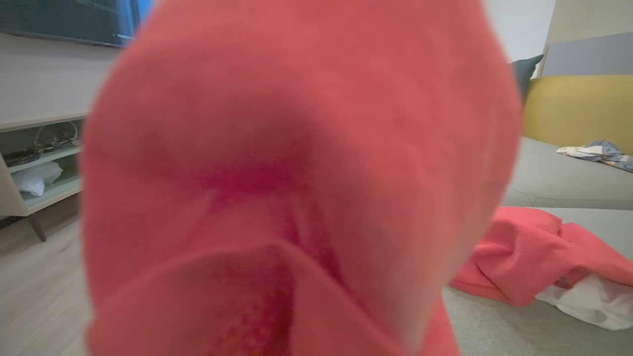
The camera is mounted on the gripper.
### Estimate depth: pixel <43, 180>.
1064mm

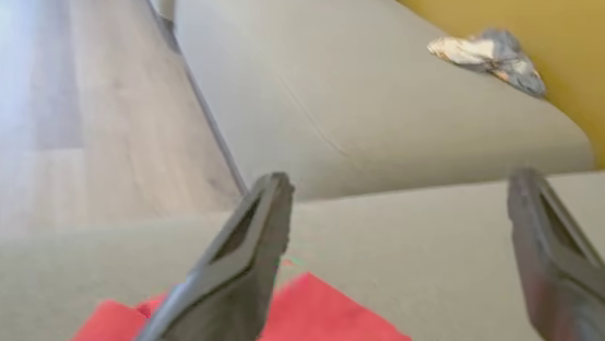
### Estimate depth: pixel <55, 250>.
510mm

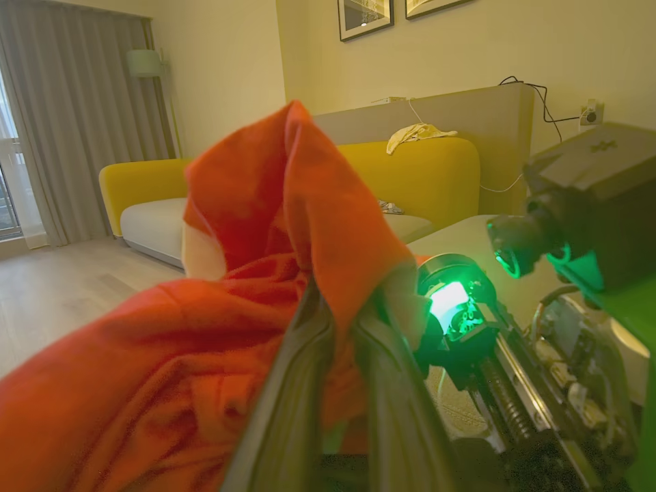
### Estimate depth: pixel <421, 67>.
1913mm

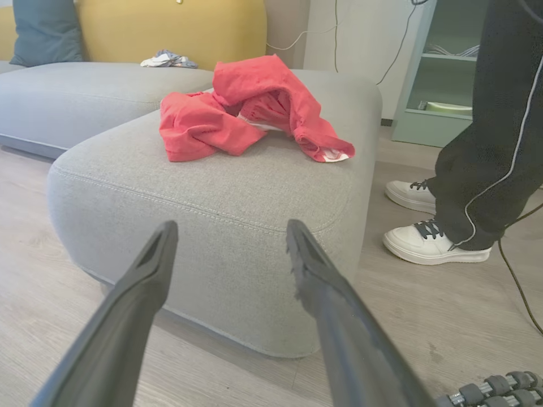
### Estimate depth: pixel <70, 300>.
603mm

